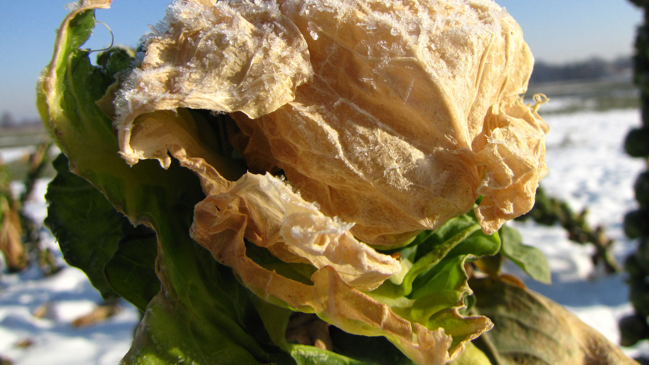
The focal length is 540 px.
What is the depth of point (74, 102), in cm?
17.6
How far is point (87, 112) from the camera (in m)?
0.177
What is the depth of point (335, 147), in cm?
16.6
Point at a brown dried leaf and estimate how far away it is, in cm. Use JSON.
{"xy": [365, 93], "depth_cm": 17.2}
